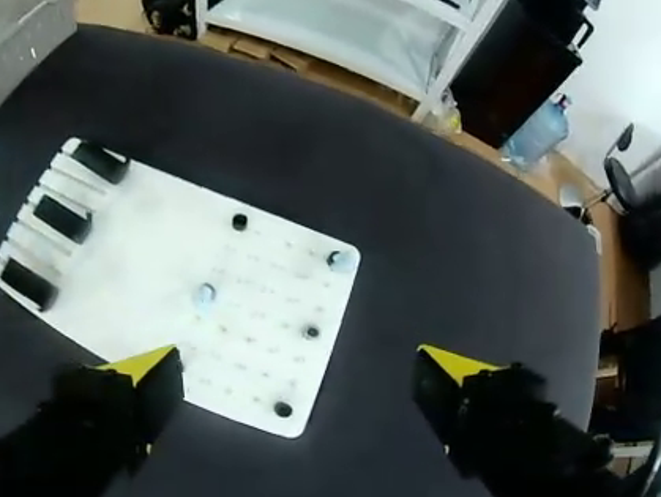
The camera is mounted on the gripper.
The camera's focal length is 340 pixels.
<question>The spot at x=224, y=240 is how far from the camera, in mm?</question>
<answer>249</answer>
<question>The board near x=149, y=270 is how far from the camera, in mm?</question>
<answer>224</answer>
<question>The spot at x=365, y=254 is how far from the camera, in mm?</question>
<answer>284</answer>
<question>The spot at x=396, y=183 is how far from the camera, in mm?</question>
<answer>321</answer>
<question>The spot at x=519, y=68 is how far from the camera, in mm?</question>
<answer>1091</answer>
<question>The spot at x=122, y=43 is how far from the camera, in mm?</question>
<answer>301</answer>
